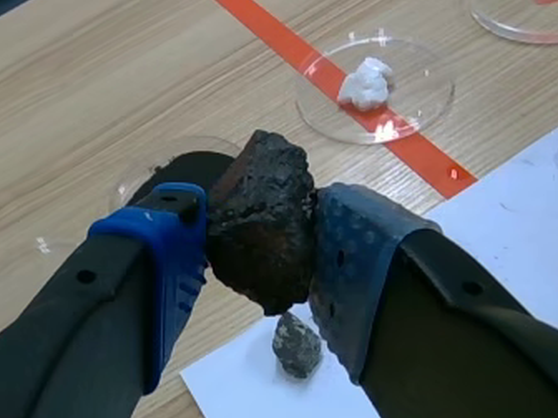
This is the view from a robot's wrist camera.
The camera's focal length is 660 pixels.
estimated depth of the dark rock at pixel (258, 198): 13 centimetres
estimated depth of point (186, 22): 48 centimetres
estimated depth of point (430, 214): 35 centimetres
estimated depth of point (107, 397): 10 centimetres
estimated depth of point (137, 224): 11 centimetres
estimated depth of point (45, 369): 8 centimetres
